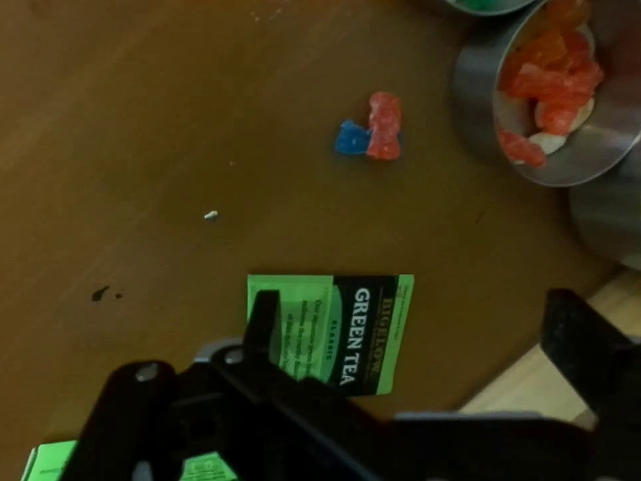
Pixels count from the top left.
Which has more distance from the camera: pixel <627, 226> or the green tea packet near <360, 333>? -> The green tea packet near <360, 333>
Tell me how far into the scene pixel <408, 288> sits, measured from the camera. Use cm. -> 22.9 cm
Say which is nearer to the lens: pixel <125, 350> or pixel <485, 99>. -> Pixel <485, 99>
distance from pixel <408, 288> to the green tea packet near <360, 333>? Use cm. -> 3.1 cm
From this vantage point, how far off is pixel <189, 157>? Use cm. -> 18.5 cm
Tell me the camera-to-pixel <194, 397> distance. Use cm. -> 11.0 cm
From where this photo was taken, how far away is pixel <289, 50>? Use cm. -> 18.0 cm
